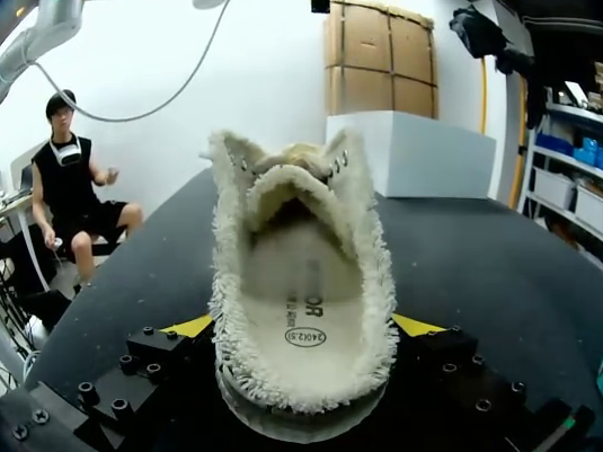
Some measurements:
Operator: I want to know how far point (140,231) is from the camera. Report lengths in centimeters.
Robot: 24.3
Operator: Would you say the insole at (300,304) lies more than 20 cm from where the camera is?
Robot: no
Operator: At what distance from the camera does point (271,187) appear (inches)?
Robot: 4.9
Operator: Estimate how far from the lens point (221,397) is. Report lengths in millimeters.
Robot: 78
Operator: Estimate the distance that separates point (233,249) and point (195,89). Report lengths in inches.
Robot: 64.3
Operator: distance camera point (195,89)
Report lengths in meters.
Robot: 1.272
